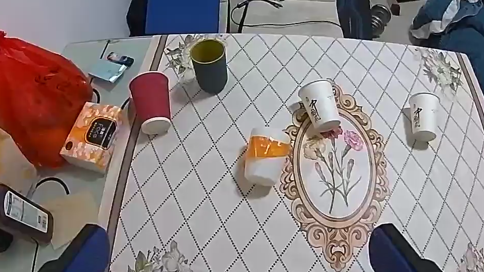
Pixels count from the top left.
> Going to the brown bottle at (14, 213) after the red cup at (150, 103), would the gripper head left or right?
left
> Would a robot be mistaken if it reported that the brown bottle at (14, 213) appears right of the red cup at (150, 103) in the camera image?
yes
> Which vertical line of a 3x3 composition grid lies closer to the orange box at (96, 135): left or right?
left
> Trimming the image from the top edge downward, which of the brown bottle at (14, 213) or the red cup at (150, 103) stays visible longer?
the brown bottle
